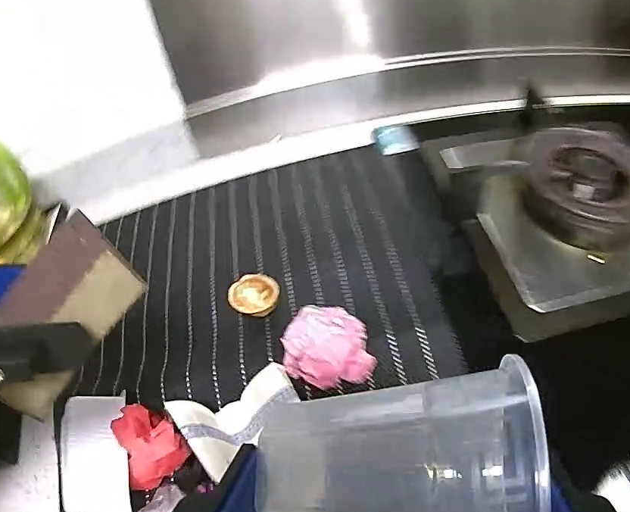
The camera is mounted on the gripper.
Between the brown shell located at column 253, row 296 and the red paper ball located at column 149, row 443, how far is it?
[A] 49.0cm [B] 13.0cm [C] 25.3cm
=> B
Between the white napkin located at column 88, row 466 and the pink paper ball located at column 327, row 345, how far is it?
[A] 5.0cm [B] 15.9cm [C] 8.9cm [D] 28.3cm
=> B
Between the gas stove located at column 581, row 216 and the white-and-blue packet located at column 231, row 427, how far is it?
[A] 15.1cm [B] 27.6cm
=> B
Between point column 483, row 475 and point column 465, row 432, how far is it? Report lengths in cm.
=> 1.0cm
